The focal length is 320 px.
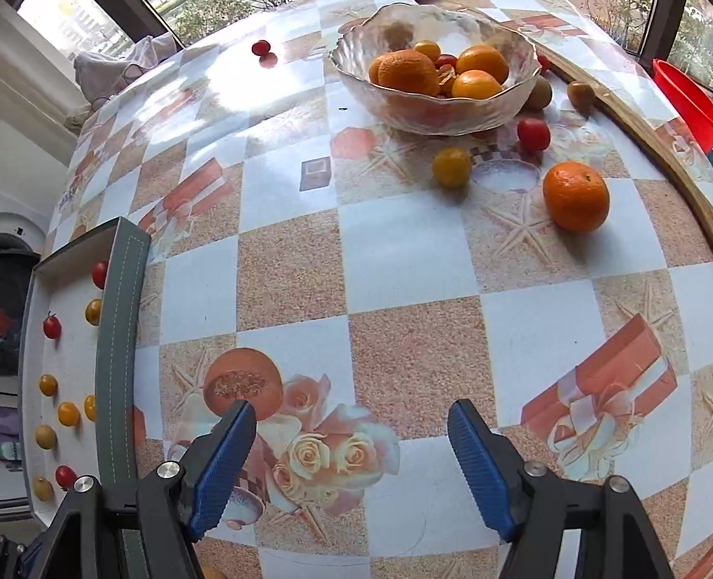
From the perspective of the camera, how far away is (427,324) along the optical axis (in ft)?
0.494

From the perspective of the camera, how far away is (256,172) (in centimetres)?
20.7

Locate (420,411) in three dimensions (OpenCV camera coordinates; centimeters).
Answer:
(3.0, 5.6, 13.9)

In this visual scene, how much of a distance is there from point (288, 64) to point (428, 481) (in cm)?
34.4

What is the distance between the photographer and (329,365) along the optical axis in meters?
0.155

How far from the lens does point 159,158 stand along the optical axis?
252 millimetres

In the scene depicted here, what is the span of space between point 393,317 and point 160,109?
0.373 meters

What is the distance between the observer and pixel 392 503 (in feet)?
0.417

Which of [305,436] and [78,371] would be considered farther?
[78,371]

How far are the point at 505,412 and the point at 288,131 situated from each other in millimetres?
227

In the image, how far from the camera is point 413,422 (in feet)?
0.451

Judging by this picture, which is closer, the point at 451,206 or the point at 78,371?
the point at 451,206

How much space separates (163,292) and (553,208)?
0.247 metres

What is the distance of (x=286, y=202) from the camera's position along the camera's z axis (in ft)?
0.629

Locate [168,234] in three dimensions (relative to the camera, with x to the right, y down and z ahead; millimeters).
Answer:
(-143, -45, 213)

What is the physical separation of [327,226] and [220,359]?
99mm

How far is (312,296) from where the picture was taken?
0.553 feet

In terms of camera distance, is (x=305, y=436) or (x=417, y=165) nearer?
(x=305, y=436)

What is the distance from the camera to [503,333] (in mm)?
141

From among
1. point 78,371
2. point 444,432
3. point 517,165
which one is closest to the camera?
point 444,432

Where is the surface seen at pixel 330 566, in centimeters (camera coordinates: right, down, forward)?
(-1.3, 14.4, 12.1)

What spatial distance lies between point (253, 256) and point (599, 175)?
20.1cm

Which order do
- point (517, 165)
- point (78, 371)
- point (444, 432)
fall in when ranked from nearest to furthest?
point (444, 432) → point (517, 165) → point (78, 371)
